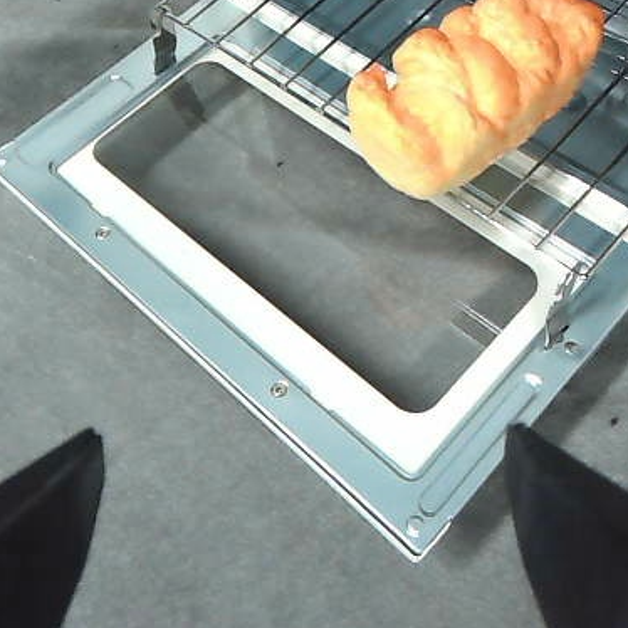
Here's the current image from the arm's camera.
Length of the bread (longest side), in centimeters? Leave out the unit. Answer: 10.4
Quick check: width of the bread, in centimeters? Leave out the unit. Answer: 5.8
